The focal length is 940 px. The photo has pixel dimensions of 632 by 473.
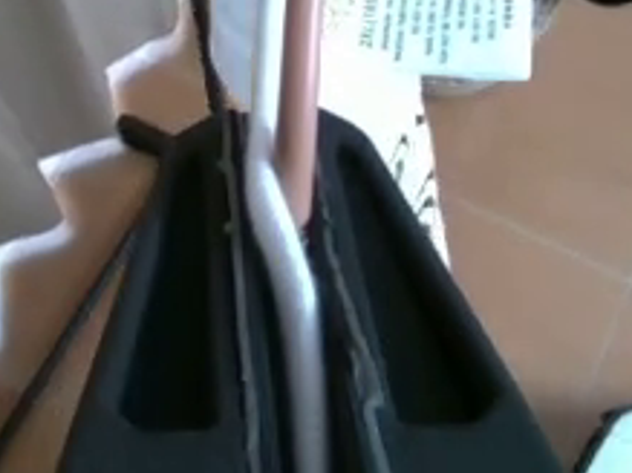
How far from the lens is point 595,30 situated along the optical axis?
1.586 meters

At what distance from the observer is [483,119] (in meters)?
1.524

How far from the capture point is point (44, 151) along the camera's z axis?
4.640 ft

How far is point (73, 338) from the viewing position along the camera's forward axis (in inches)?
53.31

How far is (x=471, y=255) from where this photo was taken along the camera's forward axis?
1433 mm

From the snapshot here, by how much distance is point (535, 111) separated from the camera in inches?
60.17

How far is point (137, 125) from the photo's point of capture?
1.462 m

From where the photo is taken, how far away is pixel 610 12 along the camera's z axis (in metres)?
1.598

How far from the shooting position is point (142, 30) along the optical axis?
1.459 metres
